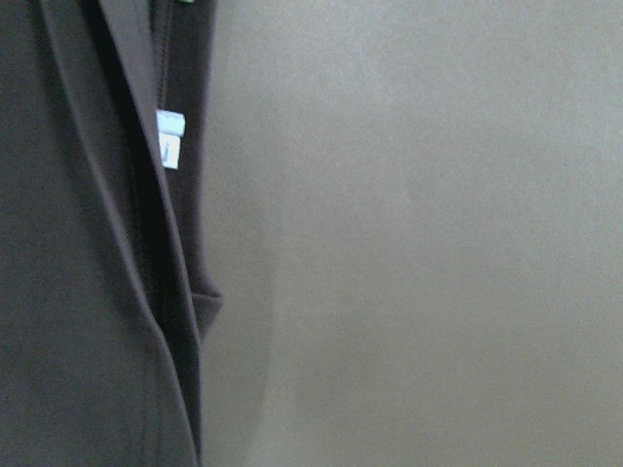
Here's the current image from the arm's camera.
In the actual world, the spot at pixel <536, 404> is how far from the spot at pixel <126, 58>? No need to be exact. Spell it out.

Two hundred eleven millimetres.

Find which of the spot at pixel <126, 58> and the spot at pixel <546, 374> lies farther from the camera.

The spot at pixel <546, 374>.

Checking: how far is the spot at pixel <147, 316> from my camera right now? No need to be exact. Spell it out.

One hundred fifty-five millimetres.

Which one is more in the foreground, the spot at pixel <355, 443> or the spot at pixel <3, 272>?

The spot at pixel <3, 272>.

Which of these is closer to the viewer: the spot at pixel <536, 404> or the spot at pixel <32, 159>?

The spot at pixel <32, 159>.

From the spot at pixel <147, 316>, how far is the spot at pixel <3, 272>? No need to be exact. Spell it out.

Forty-nine millimetres.

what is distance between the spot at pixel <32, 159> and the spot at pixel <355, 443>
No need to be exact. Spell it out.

One hundred fifty-seven millimetres.

